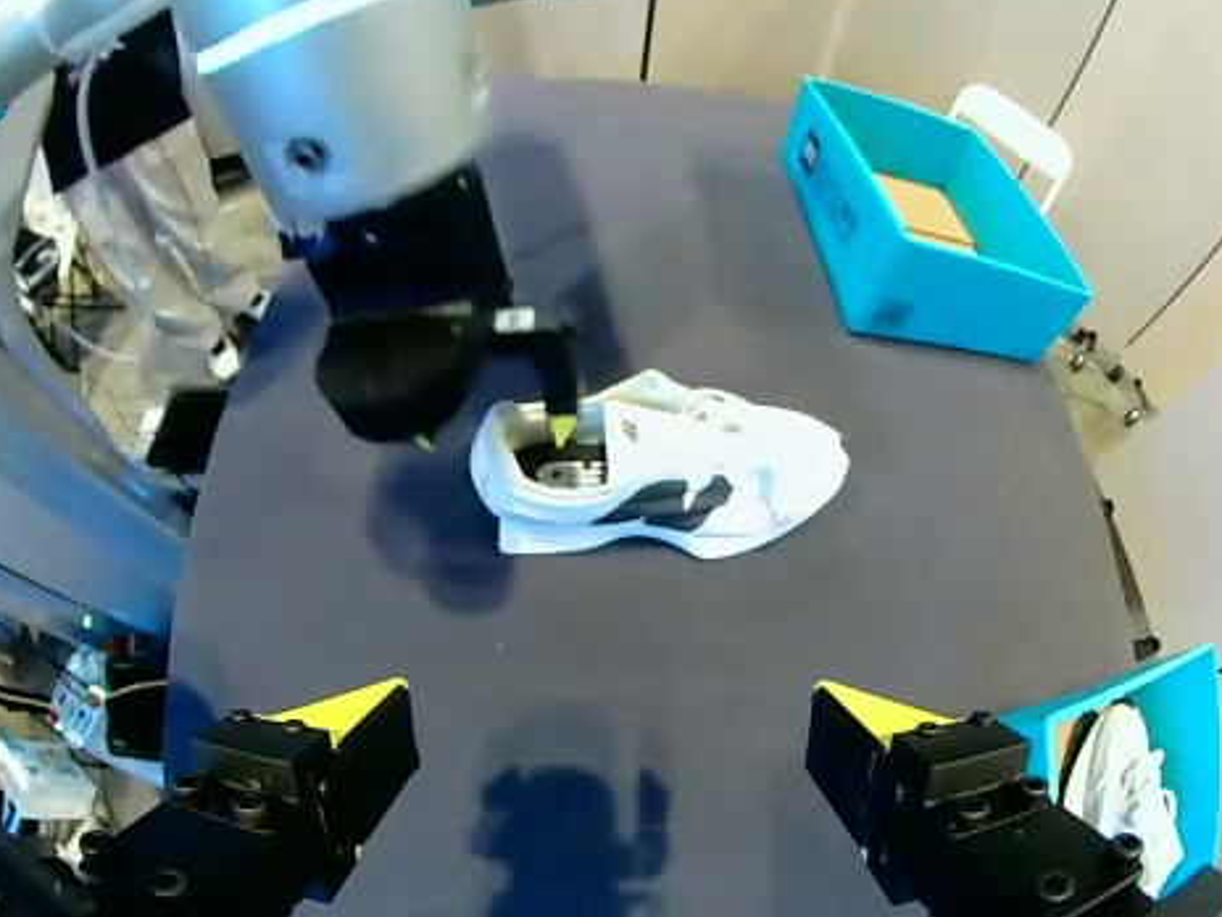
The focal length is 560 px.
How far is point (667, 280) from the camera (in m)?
0.552
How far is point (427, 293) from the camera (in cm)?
20.6
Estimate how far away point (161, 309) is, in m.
1.077
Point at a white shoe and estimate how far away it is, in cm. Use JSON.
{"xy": [662, 478], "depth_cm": 35.2}
